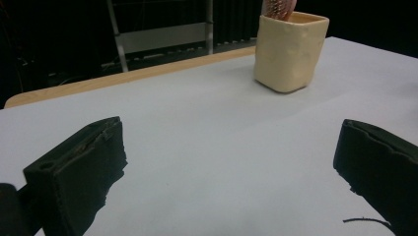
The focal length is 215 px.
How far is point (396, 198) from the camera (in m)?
0.065
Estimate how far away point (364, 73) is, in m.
0.424
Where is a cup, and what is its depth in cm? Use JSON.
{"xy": [290, 50], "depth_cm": 30.8}
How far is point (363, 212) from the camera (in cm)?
18.6
